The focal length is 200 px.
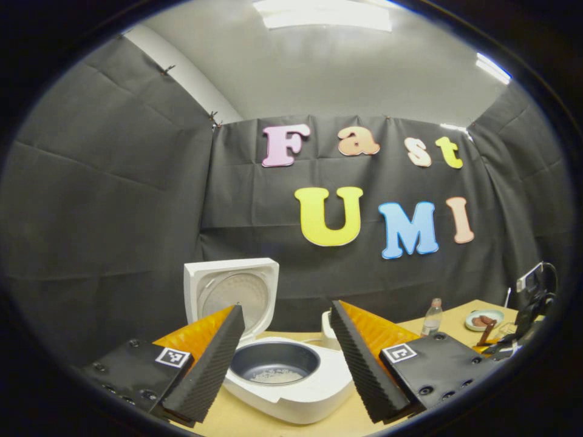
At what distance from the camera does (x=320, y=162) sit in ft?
3.335

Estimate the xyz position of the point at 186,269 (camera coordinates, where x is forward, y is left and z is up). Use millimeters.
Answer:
(330, 205, -115)

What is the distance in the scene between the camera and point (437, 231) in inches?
32.43

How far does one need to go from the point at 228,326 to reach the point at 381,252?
883 millimetres

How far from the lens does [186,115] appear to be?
0.883 metres

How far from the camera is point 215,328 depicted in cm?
10.3

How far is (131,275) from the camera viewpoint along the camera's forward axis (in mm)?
526

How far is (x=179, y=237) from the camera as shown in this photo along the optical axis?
846mm

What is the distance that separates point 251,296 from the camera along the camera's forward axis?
0.449 meters

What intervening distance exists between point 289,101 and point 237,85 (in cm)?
77.9

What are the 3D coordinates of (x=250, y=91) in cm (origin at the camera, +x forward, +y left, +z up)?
(208.9, 53.5, 199.4)

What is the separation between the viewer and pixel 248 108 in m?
2.455

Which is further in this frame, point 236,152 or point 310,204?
point 236,152

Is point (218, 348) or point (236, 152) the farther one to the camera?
point (236, 152)

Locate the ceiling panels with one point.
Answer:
(327, 15)

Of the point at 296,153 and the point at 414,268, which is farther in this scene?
the point at 296,153

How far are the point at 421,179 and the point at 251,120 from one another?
1190mm

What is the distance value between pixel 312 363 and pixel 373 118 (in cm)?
145.0
